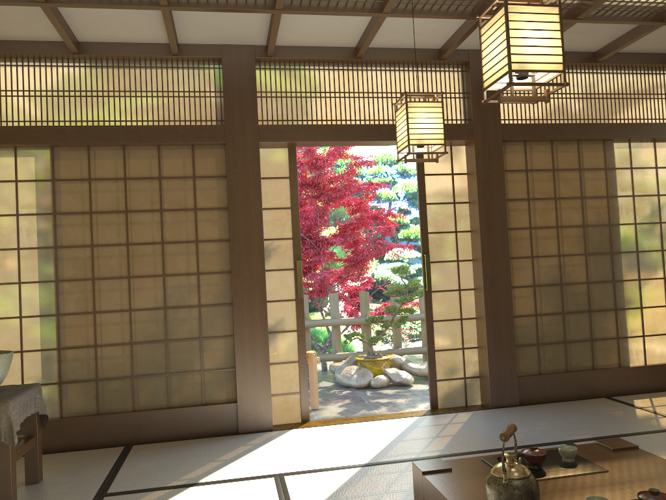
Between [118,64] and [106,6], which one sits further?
[118,64]

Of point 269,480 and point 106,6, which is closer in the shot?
point 269,480

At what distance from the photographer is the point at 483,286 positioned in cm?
477

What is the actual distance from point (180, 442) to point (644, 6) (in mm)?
4571

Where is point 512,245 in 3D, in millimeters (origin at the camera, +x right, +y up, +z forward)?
(1539, 42, 4937)

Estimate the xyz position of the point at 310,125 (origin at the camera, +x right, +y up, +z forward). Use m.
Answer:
(-0.18, 0.99, 4.58)

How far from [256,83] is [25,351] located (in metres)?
2.66

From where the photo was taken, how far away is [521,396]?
4836mm

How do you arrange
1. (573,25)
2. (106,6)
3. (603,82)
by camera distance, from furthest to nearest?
(603,82) → (573,25) → (106,6)

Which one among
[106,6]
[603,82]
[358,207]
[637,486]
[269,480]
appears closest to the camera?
[637,486]

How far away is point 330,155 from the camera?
22.7 feet

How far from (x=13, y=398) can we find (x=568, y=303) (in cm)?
423

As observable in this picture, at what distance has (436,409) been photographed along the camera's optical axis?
481 cm

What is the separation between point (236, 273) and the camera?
4.42 meters

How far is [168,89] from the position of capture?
4.48 metres

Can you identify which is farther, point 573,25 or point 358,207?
point 358,207

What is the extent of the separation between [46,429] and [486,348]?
3.42 metres

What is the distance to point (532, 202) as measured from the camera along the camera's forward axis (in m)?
4.99

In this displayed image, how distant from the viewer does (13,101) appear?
14.0ft

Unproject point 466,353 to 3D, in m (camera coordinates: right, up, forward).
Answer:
(1.14, -0.89, 4.93)

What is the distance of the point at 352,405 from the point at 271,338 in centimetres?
137

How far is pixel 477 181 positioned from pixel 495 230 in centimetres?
44

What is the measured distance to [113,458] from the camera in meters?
3.90
